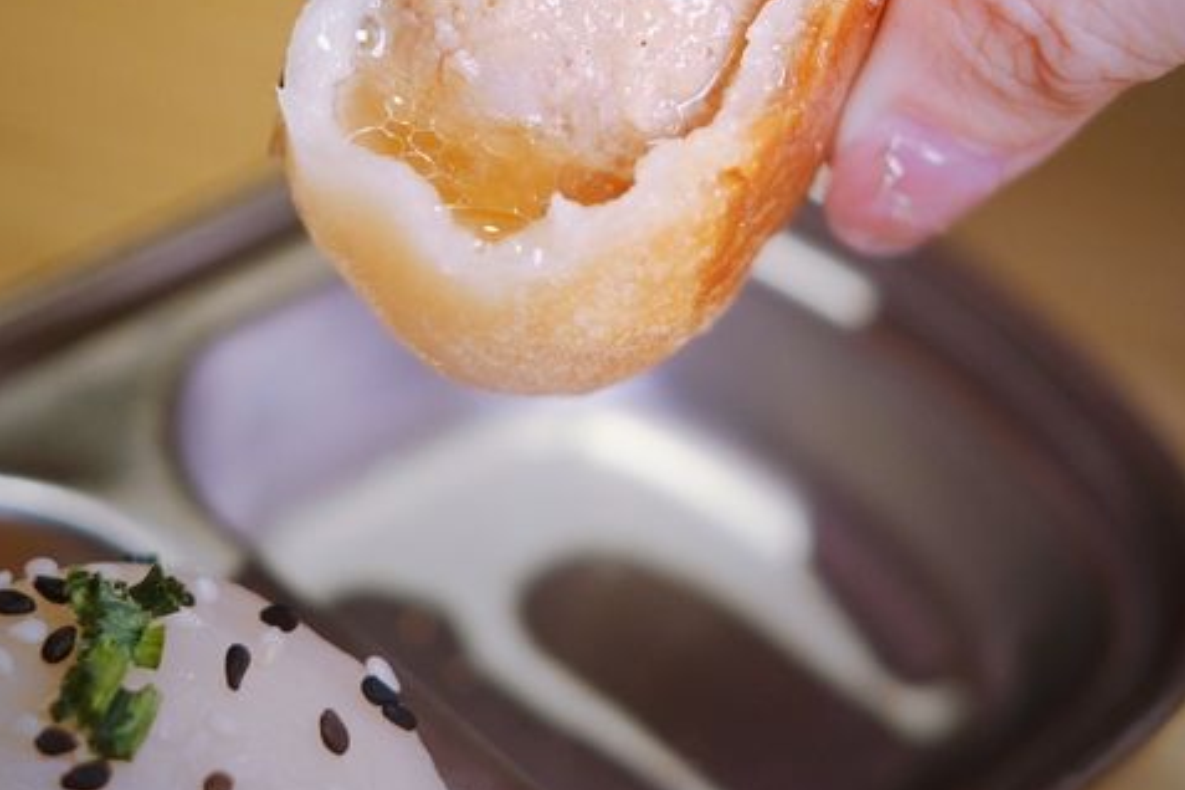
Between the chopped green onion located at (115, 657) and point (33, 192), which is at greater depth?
Probably point (33, 192).
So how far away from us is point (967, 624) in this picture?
Point (967, 624) sits about 10.1 inches away.
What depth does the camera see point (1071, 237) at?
That's 11.5 inches.
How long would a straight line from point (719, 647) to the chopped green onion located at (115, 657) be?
Best guess: 2.5 inches.
